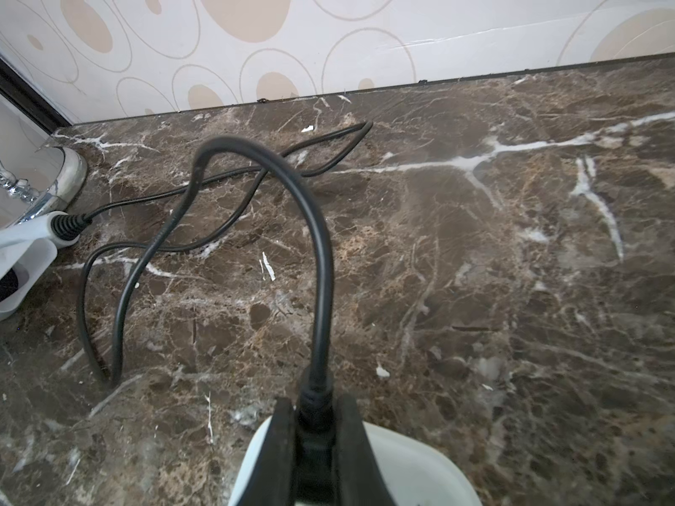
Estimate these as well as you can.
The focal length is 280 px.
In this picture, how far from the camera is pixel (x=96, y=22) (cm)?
32.1 centimetres
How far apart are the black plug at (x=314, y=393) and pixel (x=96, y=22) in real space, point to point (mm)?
480 millimetres
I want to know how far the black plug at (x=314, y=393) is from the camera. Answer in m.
0.081 metres
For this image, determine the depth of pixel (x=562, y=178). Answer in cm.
19.2 centimetres
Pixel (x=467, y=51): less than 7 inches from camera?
nope
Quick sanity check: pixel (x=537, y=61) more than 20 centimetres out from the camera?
yep
